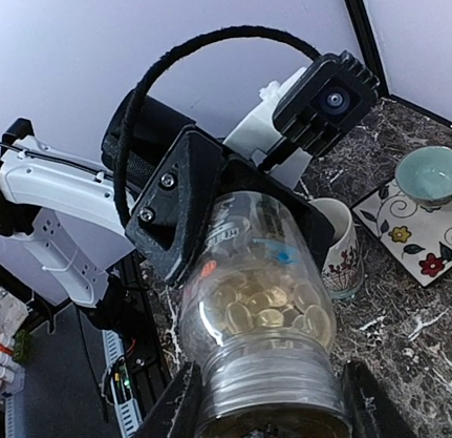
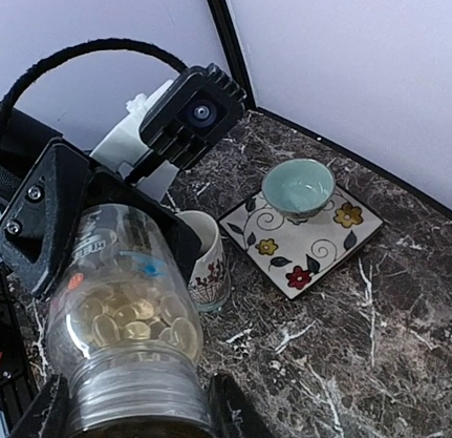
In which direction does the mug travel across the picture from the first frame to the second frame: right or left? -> Left.
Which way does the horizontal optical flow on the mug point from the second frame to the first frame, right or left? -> Right.
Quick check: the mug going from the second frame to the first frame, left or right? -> Right.
